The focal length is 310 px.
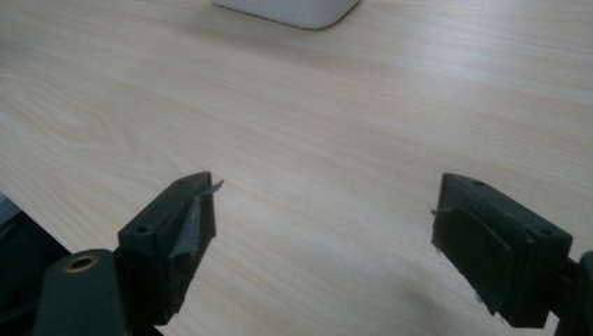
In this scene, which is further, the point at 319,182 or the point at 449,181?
the point at 319,182

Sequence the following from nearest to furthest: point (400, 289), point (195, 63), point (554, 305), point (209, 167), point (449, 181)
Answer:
point (554, 305), point (449, 181), point (400, 289), point (209, 167), point (195, 63)

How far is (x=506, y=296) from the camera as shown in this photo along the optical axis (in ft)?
0.22

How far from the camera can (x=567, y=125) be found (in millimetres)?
142

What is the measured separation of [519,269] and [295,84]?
0.521 ft

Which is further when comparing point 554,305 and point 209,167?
point 209,167

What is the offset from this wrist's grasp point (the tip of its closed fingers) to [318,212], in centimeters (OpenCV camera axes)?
(0.2, 1.4, 3.2)

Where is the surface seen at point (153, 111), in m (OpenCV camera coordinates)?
(-0.100, -0.039, 0.212)

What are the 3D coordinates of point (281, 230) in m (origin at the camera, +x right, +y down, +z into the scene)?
(-0.007, 0.029, 0.143)

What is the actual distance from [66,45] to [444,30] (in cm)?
33.9

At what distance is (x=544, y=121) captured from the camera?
0.15 metres

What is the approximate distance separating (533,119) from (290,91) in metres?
0.13

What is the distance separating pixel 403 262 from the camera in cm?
12.4

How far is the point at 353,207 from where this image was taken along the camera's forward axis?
0.14m

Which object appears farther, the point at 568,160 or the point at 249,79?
the point at 249,79

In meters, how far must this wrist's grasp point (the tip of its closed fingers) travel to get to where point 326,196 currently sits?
0.04

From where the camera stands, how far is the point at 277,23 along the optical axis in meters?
0.24

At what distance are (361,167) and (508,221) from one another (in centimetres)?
8.7

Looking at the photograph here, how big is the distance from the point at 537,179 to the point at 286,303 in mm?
120

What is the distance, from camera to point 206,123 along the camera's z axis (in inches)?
7.62

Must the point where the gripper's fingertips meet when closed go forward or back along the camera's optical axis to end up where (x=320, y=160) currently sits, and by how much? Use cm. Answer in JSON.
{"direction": "forward", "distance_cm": 4.8}

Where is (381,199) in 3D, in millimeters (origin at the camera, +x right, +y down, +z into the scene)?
(39, 15, 141)

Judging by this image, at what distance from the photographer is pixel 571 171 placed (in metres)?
0.13

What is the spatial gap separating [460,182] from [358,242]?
0.06 meters

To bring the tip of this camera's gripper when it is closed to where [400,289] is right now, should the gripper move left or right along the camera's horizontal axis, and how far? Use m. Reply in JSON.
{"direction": "right", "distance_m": 0.032}

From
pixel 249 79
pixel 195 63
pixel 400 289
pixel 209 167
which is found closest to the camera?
pixel 400 289

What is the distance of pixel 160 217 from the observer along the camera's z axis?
0.226ft
